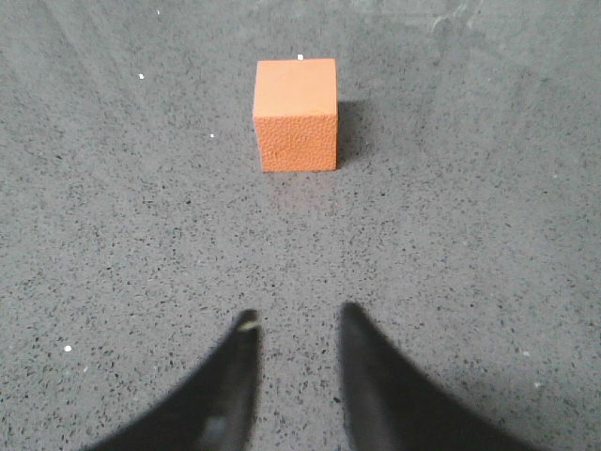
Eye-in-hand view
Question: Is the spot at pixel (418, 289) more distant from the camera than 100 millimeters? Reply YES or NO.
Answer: YES

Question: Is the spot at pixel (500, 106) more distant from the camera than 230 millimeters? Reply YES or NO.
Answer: YES

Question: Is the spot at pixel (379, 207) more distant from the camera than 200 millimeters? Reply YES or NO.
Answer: YES

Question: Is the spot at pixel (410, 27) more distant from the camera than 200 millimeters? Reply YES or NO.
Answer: YES

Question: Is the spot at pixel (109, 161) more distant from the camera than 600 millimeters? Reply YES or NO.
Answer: NO

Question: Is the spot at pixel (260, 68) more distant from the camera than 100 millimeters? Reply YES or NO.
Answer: YES

